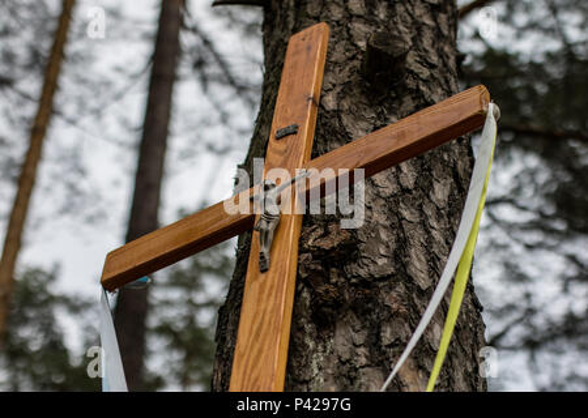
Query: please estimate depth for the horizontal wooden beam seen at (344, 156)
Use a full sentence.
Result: Relative to the camera, the horizontal wooden beam seen at (344, 156) sits at a depth of 1.55 meters.
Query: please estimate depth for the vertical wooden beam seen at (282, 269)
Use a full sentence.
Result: Relative to the camera, the vertical wooden beam seen at (282, 269) sits at a depth of 1.49 meters.
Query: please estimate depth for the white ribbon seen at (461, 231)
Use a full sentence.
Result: Relative to the camera, the white ribbon seen at (461, 231) sits at a depth of 1.42 meters.
